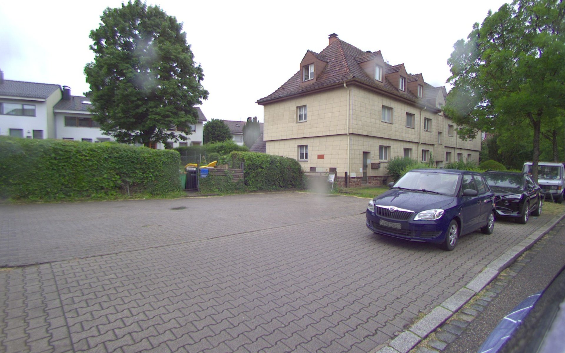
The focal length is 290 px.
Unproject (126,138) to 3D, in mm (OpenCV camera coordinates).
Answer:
(-15209, -3288, 29197)

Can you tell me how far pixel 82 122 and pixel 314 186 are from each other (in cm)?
3477

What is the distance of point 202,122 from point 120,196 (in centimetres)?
3415

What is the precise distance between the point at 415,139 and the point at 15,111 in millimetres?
41285

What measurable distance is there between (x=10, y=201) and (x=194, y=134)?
3527 cm

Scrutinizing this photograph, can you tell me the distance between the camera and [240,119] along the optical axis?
64.0 metres

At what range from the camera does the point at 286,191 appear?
17.0 m

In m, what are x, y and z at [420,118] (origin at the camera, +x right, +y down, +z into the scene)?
(11.54, -4.26, 23.71)

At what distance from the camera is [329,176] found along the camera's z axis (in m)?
17.1

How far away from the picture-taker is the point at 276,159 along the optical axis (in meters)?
17.1

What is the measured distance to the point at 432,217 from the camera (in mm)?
5233

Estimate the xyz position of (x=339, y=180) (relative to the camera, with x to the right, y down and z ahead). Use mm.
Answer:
(3760, 430, 18162)

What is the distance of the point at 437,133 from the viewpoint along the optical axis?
1036 inches

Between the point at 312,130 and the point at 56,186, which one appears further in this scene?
the point at 312,130

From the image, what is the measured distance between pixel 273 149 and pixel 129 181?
41.0 ft

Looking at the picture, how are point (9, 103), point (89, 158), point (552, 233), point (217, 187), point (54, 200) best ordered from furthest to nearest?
1. point (9, 103)
2. point (217, 187)
3. point (89, 158)
4. point (54, 200)
5. point (552, 233)

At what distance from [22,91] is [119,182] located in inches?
1252

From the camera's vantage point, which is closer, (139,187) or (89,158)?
(89,158)

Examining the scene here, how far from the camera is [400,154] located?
71.0ft

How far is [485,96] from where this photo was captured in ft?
43.3

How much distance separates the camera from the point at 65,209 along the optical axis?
27.6ft

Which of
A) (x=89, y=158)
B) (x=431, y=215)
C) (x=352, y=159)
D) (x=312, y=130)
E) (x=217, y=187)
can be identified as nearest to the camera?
(x=431, y=215)

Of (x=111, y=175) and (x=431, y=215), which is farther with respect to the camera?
(x=111, y=175)
